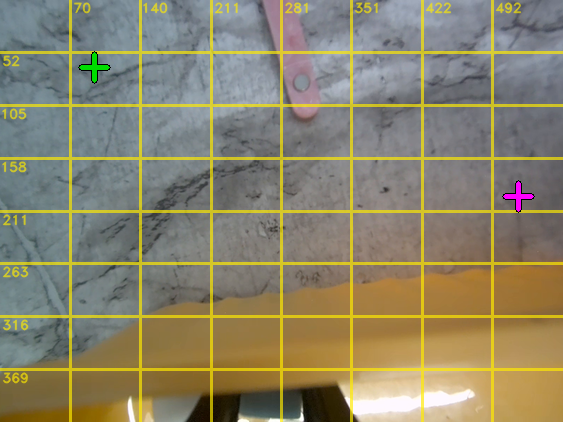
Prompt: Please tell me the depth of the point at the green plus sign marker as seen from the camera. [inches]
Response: 3.7 in

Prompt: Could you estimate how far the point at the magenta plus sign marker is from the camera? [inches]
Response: 3.8 in

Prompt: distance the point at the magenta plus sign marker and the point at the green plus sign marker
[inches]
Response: 6.9 in

